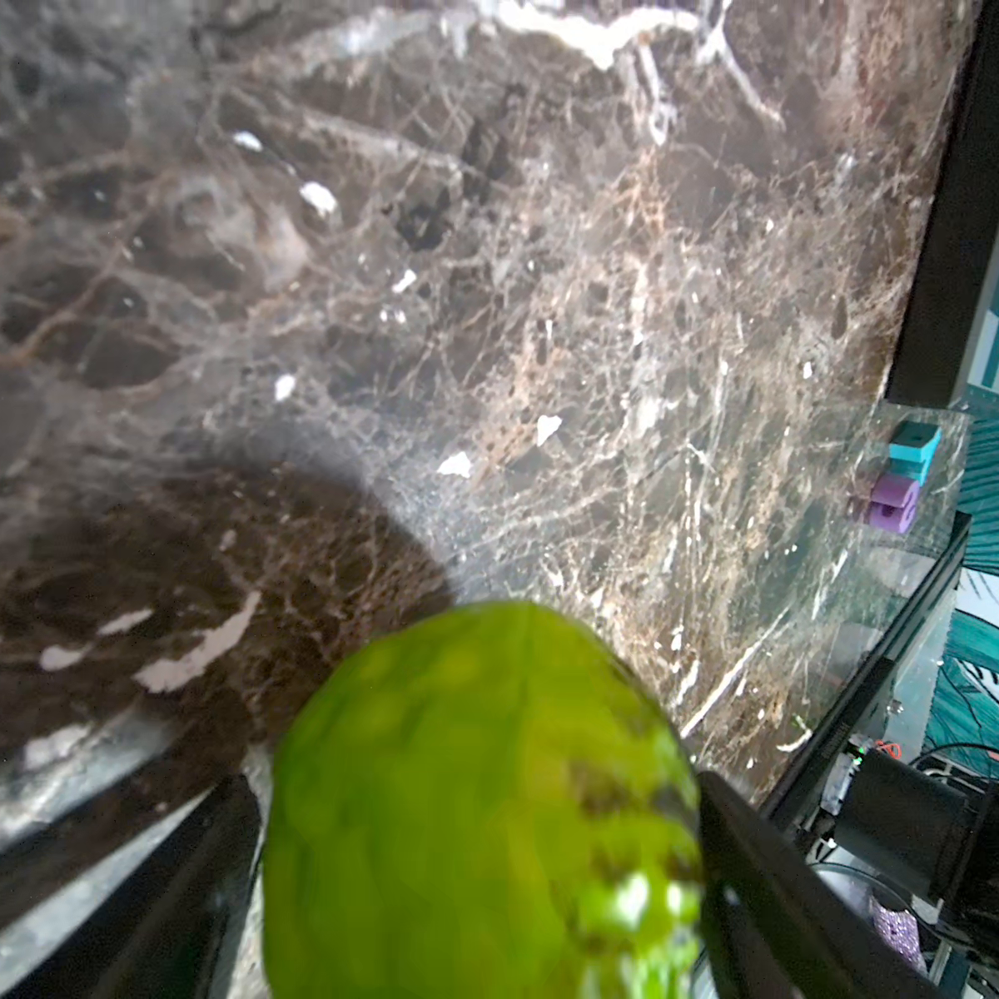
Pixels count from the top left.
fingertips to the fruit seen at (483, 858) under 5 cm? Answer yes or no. yes
